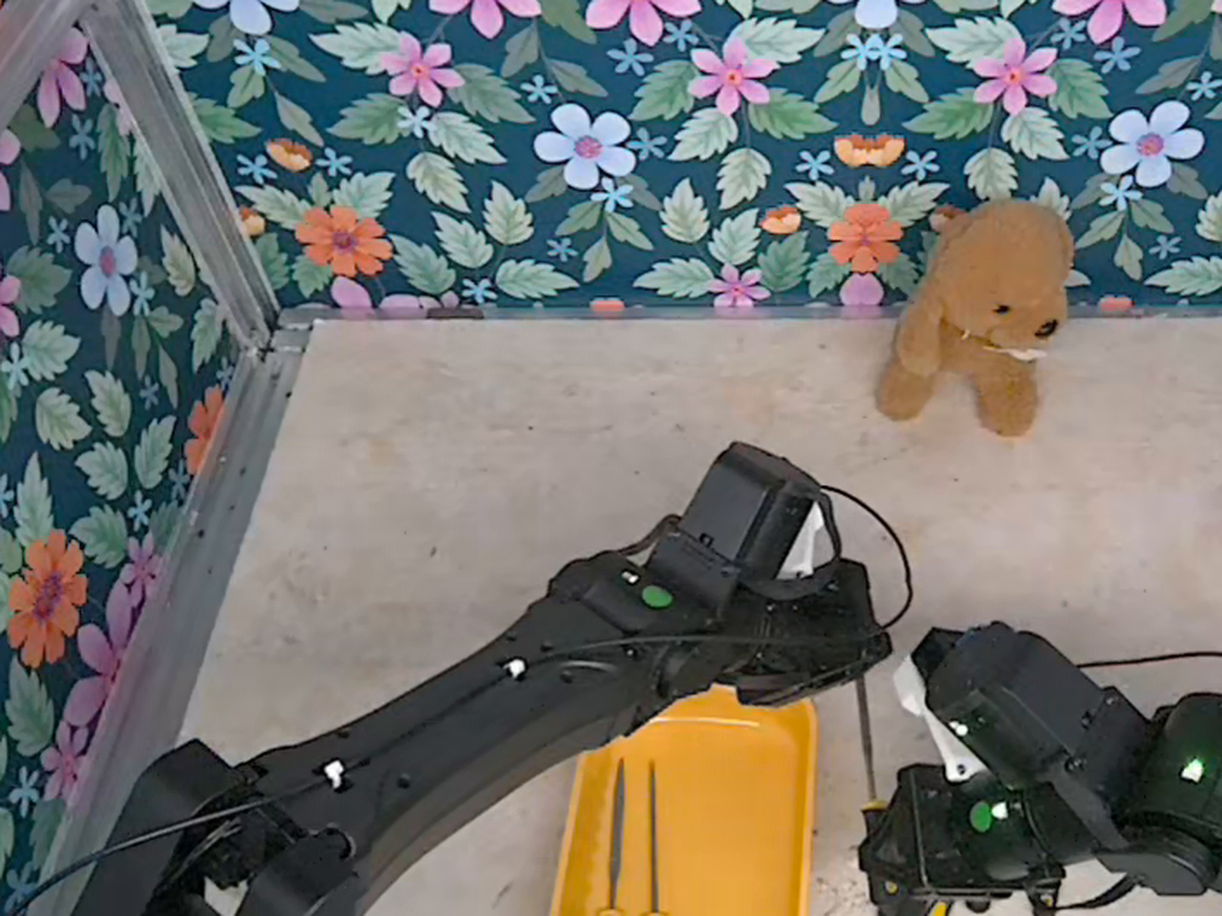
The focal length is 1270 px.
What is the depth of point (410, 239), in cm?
119.7
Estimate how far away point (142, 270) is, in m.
1.089
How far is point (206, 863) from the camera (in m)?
0.479
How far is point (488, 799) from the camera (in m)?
0.544
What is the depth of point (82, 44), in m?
0.992
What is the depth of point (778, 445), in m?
1.141
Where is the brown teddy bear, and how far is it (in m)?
(987, 306), 1.018 m
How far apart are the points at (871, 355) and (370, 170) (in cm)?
48.8
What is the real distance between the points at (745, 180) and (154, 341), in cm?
53.7
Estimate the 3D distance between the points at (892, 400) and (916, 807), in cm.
52.4
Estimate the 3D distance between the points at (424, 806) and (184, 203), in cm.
83.1
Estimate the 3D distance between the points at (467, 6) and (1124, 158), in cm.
58.0
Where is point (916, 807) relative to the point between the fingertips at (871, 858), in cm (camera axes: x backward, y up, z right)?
9.0, 5.7, 1.9
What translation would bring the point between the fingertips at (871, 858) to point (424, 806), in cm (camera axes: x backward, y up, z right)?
26.2, 10.9, -19.2
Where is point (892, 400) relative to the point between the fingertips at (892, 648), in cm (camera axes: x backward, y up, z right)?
-29.9, 17.3, 2.2
